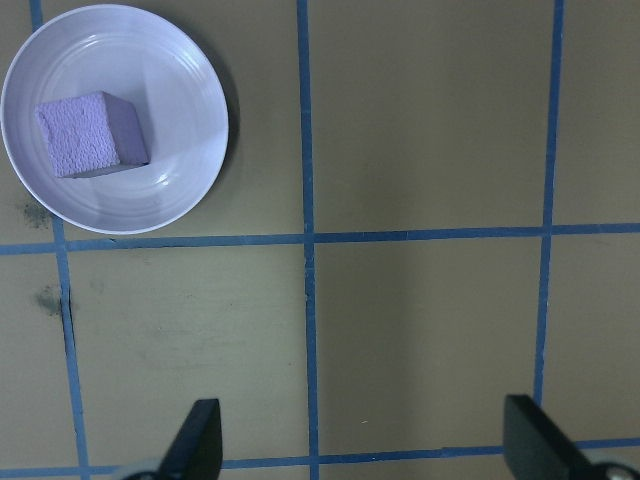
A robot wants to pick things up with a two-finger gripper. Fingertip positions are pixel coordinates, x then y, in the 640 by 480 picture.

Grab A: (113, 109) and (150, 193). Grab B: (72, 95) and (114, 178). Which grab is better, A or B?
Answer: B

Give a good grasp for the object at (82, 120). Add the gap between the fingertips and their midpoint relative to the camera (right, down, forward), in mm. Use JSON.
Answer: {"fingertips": [[67, 178], [124, 93]], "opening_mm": 90, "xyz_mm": [-199, -87, 398]}

